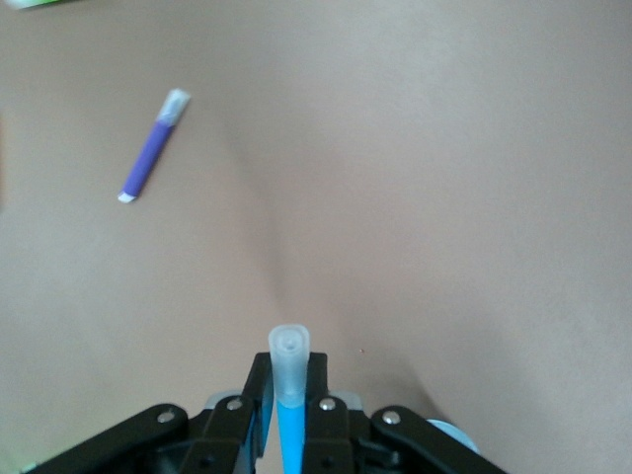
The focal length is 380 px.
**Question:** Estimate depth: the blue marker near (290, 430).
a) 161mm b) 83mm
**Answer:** a

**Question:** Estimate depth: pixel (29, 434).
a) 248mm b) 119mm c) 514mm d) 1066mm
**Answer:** c

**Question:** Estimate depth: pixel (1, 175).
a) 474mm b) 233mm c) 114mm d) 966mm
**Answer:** a

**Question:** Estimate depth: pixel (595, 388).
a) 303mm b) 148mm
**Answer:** a

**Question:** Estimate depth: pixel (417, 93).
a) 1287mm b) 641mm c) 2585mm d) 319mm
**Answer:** d

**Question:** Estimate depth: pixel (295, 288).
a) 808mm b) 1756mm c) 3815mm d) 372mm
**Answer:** d

